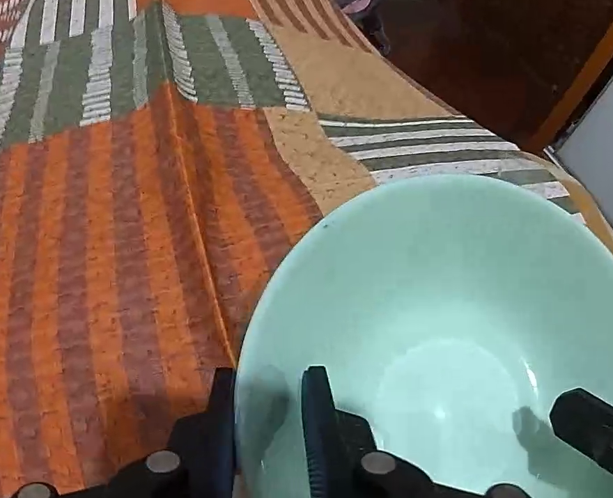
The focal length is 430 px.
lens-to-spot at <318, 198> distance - 7.4 in.
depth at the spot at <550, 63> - 59.2 in.
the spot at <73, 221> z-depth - 6.2 in.
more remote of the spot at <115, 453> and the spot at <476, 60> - The spot at <476, 60>.
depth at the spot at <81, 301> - 5.4 in.
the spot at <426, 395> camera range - 6.0 in.
